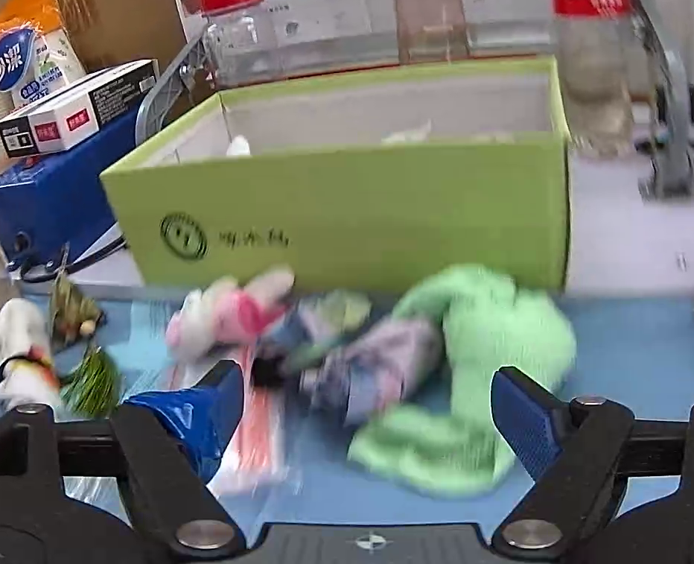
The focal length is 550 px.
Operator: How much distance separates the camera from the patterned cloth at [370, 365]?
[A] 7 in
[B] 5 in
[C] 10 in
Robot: [C]
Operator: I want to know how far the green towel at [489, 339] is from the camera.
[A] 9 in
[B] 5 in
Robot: [A]
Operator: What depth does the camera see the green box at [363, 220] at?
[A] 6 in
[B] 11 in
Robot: [B]
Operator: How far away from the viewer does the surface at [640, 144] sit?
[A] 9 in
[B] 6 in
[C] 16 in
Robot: [C]
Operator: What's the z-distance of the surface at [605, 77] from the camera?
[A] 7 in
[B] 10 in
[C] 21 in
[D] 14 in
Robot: [D]
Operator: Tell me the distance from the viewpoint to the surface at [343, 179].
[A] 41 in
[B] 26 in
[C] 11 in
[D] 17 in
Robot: [C]
